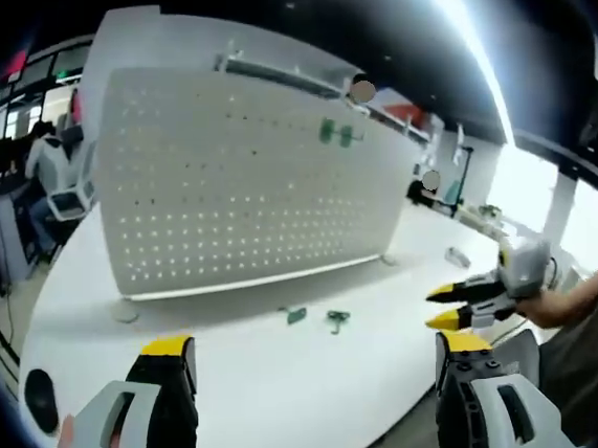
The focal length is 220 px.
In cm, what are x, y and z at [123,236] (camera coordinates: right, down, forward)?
(-27.1, 1.5, 26.2)

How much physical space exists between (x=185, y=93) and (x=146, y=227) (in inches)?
7.94

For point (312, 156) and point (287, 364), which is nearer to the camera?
point (287, 364)

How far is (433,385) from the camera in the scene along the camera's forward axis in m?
0.239

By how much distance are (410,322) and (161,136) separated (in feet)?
1.802

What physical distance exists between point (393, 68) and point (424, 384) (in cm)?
379.4

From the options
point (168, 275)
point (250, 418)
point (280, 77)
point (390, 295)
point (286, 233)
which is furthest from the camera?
point (280, 77)

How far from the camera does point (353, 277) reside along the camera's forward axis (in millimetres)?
530

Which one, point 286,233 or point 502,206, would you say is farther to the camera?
point 502,206

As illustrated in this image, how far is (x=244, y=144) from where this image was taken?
12.51 inches

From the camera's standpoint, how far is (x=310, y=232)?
465mm

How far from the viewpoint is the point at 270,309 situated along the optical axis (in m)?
0.380

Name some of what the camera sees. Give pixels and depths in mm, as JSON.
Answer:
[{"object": "white pegboard", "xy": [247, 186], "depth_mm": 350}, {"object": "small green plate", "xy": [296, 315], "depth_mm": 360}, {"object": "white table", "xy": [258, 396], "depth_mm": 216}, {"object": "grey hook", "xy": [337, 318], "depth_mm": 383}]

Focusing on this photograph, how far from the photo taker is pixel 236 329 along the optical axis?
1.046 feet

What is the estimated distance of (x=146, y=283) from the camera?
308mm

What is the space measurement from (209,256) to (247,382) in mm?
216

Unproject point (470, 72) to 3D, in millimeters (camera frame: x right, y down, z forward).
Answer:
(2332, -2173, 1835)

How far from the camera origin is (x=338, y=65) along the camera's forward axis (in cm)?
276.5
